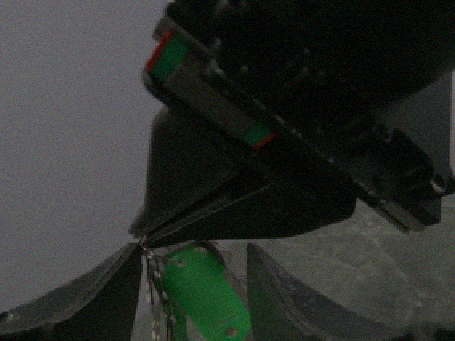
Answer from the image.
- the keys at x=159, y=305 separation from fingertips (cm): 3
